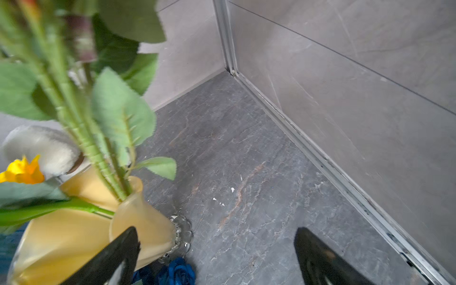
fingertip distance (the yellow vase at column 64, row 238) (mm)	213
